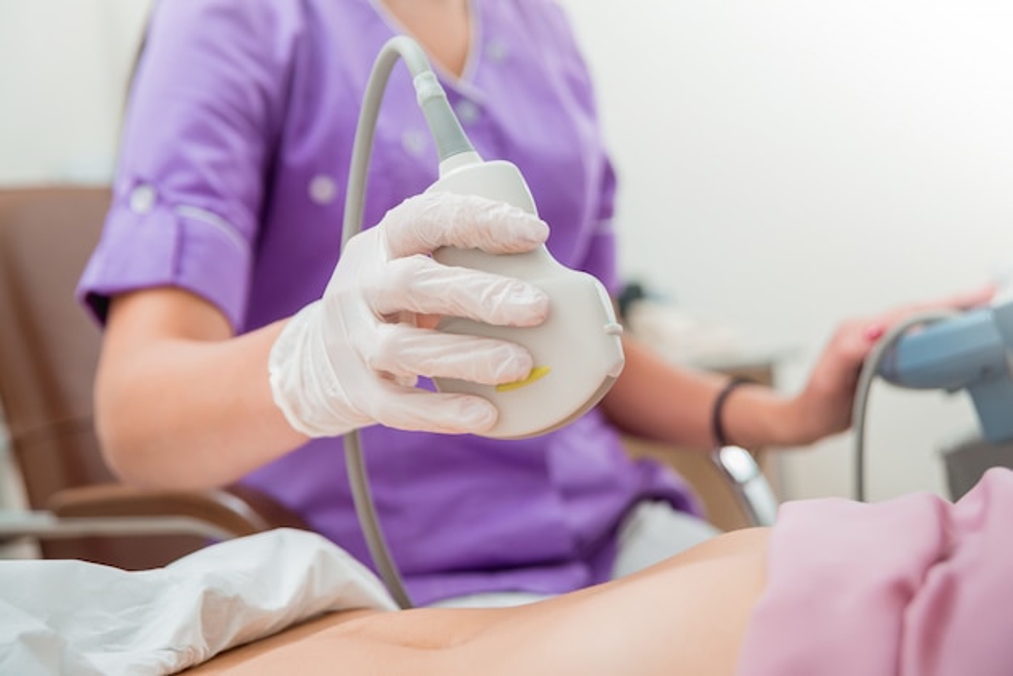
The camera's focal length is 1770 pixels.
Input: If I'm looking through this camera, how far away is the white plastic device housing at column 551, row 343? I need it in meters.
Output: 0.748 meters
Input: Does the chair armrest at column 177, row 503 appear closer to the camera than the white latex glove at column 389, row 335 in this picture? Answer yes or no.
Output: no
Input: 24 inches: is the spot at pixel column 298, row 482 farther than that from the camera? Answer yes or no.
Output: yes
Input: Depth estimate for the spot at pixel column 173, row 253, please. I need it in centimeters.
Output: 98.9 centimeters
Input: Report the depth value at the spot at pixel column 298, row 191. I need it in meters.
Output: 1.056 meters
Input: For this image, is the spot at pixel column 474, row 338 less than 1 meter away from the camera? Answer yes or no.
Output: yes
